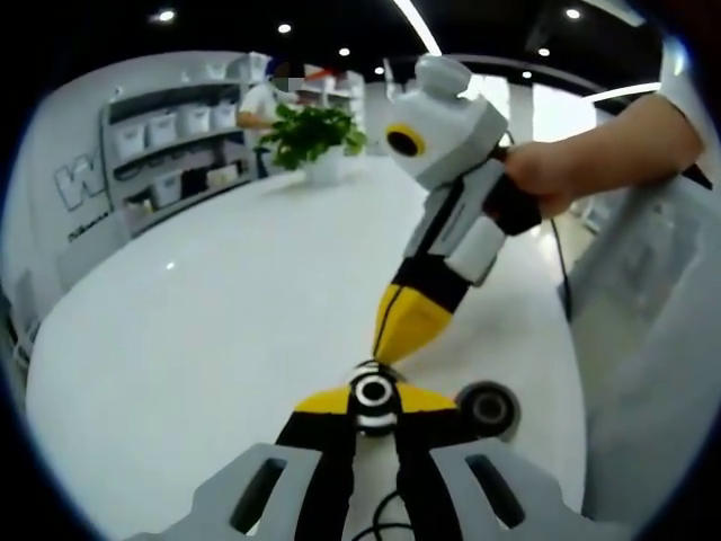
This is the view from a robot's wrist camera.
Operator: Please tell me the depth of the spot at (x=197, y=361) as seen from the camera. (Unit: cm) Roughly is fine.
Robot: Roughly 16 cm from the viewpoint.
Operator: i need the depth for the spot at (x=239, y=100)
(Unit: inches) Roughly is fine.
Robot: Roughly 72 in.
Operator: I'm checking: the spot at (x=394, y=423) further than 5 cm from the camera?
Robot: Yes.
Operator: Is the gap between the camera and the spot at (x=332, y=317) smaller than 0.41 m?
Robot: Yes.
